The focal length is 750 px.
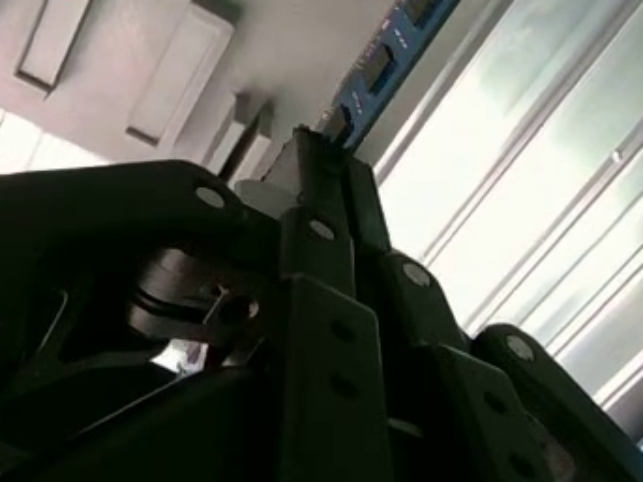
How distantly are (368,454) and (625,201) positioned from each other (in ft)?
0.856

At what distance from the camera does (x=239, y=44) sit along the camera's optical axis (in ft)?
0.864

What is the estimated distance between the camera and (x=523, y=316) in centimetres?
33.6

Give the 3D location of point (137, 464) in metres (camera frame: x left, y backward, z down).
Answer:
(0.018, -0.071, 0.022)

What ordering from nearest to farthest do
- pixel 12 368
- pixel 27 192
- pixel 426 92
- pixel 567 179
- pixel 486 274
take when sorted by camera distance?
pixel 12 368
pixel 27 192
pixel 426 92
pixel 567 179
pixel 486 274

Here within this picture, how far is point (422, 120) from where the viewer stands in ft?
0.939

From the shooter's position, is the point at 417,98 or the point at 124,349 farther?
the point at 417,98

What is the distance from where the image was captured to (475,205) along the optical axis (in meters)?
0.306

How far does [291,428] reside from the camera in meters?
0.076

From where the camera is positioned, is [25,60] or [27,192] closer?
[27,192]

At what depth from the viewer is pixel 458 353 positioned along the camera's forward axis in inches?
4.16

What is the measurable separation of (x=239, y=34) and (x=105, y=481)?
0.216 metres

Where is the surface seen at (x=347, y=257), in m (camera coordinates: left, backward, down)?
(-0.004, -0.123, 0.003)

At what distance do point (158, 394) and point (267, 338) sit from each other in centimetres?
2.0

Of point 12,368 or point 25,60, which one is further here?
point 25,60

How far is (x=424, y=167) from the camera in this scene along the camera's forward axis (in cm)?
29.6

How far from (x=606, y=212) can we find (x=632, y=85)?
5.4 cm

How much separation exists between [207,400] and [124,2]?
206mm

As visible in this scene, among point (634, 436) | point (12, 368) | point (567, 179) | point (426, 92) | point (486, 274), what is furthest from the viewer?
point (634, 436)

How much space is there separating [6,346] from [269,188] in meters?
0.078

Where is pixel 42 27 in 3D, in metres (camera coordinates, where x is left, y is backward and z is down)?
(0.096, -0.248, -0.073)

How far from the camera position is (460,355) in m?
0.106

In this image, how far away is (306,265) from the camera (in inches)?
4.40
